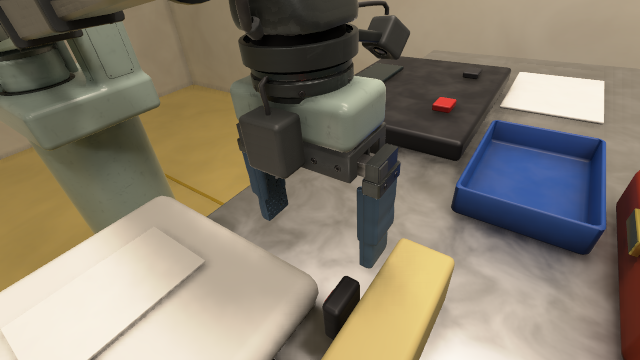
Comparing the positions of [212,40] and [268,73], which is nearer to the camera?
[268,73]

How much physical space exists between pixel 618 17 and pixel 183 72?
3.36 m

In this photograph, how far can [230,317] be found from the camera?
25.9cm

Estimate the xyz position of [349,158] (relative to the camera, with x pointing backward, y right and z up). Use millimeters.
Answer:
(-179, 17, 12)

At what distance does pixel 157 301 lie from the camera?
0.890 ft

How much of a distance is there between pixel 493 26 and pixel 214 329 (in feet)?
6.17

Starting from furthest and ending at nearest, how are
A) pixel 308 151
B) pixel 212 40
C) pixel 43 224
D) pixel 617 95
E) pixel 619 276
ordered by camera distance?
pixel 212 40 > pixel 43 224 > pixel 617 95 > pixel 619 276 > pixel 308 151

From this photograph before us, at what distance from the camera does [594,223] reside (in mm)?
324

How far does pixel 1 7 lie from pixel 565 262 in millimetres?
809

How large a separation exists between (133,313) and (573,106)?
74.3 centimetres

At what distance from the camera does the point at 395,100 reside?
1.932 feet

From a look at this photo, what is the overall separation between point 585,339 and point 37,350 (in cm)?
43.6

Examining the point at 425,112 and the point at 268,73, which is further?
the point at 425,112

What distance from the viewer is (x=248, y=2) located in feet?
0.48

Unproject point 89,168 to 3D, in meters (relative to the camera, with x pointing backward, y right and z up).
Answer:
(-0.842, -0.616, 0.031)

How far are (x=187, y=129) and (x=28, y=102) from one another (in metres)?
1.91

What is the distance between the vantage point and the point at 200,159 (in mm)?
2135

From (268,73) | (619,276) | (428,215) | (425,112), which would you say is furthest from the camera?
(425,112)

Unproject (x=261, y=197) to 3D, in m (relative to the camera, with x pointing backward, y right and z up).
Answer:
(-0.279, -0.052, -0.016)

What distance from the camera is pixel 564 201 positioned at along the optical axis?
38.3 centimetres

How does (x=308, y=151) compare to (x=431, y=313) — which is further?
(x=431, y=313)

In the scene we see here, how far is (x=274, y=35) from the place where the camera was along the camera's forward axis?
6.31 inches

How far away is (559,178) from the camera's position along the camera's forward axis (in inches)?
16.50
